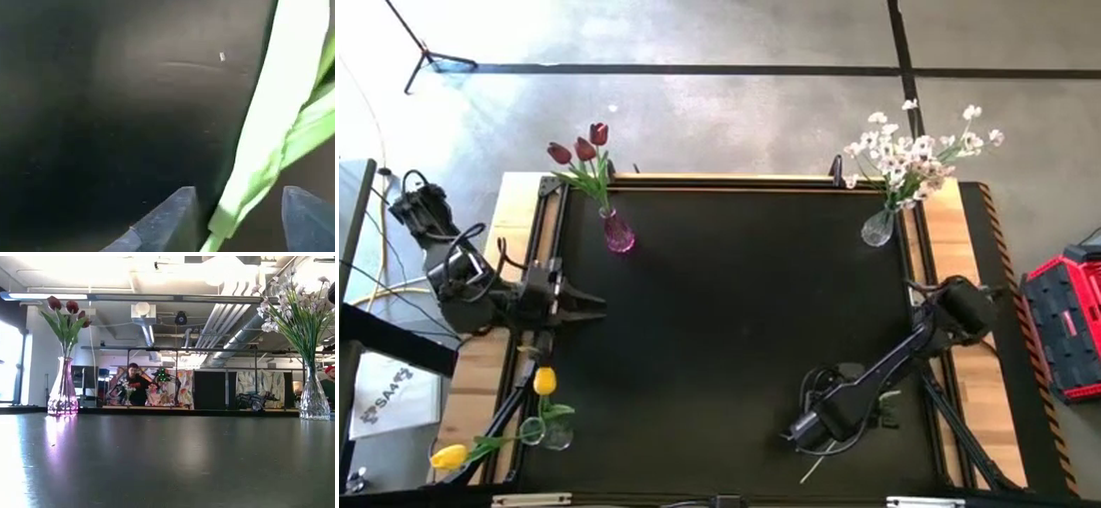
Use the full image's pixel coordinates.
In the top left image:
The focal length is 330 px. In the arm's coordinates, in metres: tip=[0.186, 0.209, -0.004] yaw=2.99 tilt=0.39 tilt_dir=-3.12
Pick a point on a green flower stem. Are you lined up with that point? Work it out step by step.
Green flower stem: pixel (273, 138)
Spot straight below the gripper: (241, 197)
Gap right in the picture ≈ 0.011 m
Gap up in the picture ≈ 0.019 m
Picture right, in the arm's axes = (cos(yaw), sin(yaw)) = (cos(2.99), sin(2.99)) = (-0.989, 0.151)
Picture up, in the arm's axes = (-sin(yaw), cos(yaw)) = (-0.151, -0.989)
Move = gap right × picture right + gap up × picture up = 0.011 × (-0.989, 0.151) + 0.019 × (-0.151, -0.989) = (-0.014, -0.017) m
New position = tip + move = (0.186, 0.209) + (-0.014, -0.017) = (0.172, 0.192) m
Distance to move = √((-0.014)² + (-0.017)²) = 0.022 m
Lined up (within 0.02 m)? 0.022 ≥ 0.02, so no
